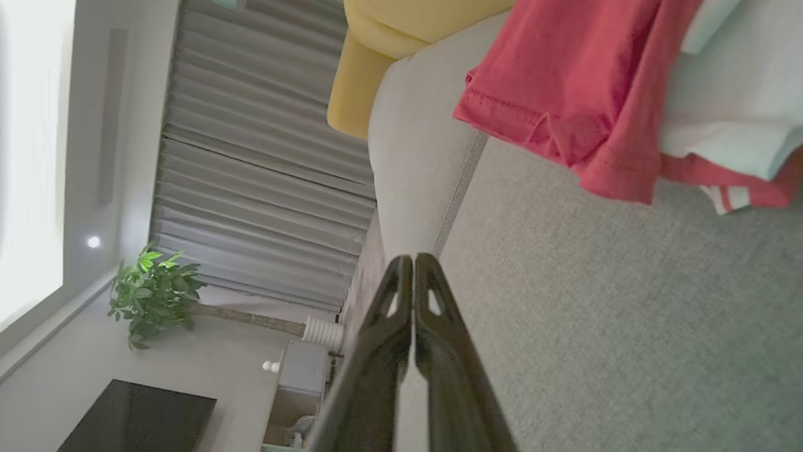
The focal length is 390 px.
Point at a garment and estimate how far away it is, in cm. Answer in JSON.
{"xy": [563, 96], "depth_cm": 17.6}
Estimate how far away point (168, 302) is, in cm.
312.9
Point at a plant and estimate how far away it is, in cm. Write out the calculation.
Pixel: (156, 286)
Opposite edges: (140, 348), (167, 259)
Size in the image = sqrt((167 - 140)^2 + (348 - 259)^2) = 93 px
True size: about 72.8 cm
Depth = focal length * true size / size in the image = 390 * 72.8 / 93 = 305.3 cm
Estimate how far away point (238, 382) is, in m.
2.94
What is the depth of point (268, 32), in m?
3.19
